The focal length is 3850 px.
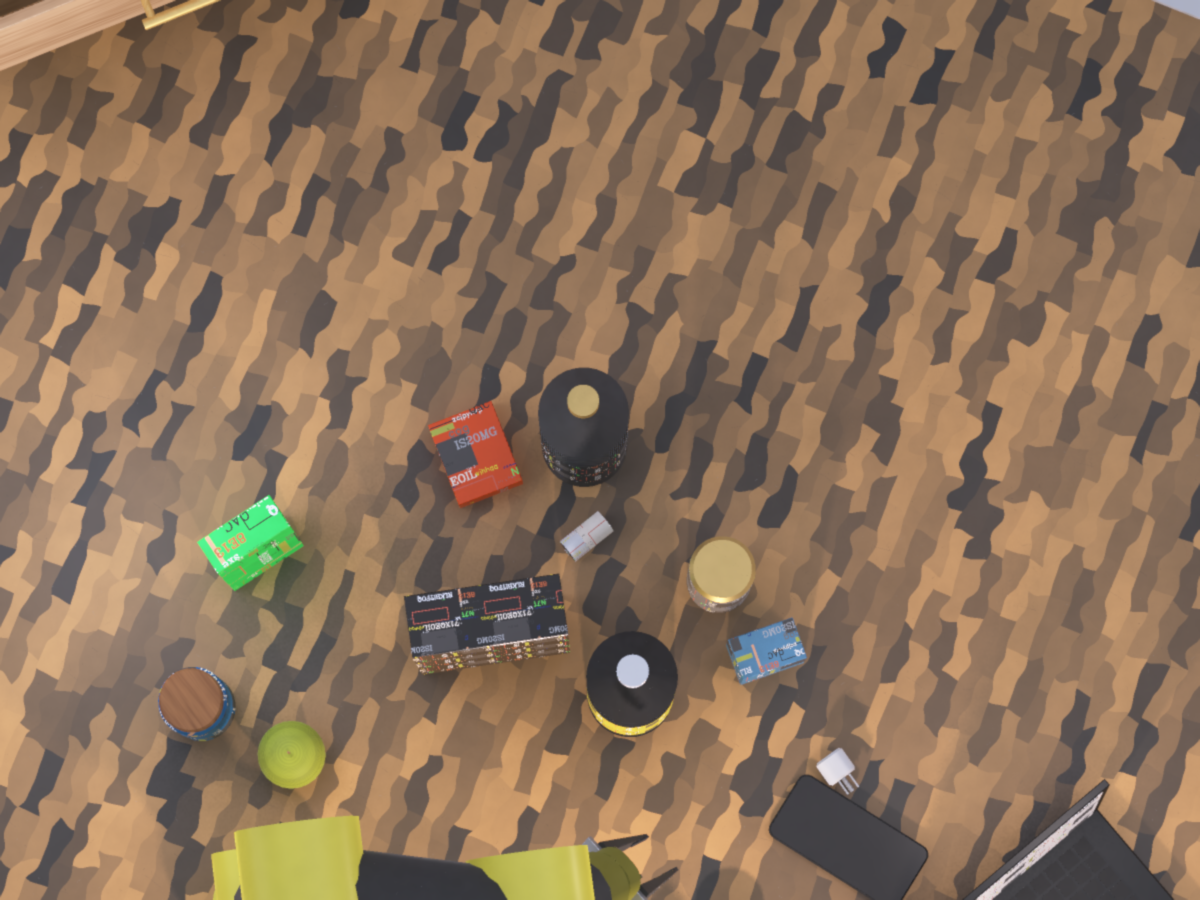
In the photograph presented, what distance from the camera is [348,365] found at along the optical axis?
12.990 feet

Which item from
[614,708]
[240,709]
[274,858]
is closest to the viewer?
[274,858]

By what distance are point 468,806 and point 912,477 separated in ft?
1.853

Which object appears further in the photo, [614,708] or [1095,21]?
[1095,21]

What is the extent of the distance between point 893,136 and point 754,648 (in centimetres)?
56.3

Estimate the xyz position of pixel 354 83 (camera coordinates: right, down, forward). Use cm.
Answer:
(-25.5, -38.1, 399.9)

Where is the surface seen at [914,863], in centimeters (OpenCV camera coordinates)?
(31.8, 41.8, 388.3)

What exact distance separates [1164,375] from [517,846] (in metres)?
0.821

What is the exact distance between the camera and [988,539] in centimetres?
393.5

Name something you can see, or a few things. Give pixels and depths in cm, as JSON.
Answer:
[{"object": "charger", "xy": [837, 769], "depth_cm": 387.8}, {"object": "bottle", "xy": [583, 426], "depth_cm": 367.1}]

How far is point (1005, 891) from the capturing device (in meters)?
3.876

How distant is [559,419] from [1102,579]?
0.626 metres

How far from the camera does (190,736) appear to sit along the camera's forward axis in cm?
382.7

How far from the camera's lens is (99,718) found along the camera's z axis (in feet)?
12.831

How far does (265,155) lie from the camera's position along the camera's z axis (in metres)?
3.989

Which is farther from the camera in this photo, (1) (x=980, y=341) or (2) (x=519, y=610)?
(1) (x=980, y=341)

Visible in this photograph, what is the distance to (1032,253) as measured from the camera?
13.041ft

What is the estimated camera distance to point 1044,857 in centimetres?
388.0
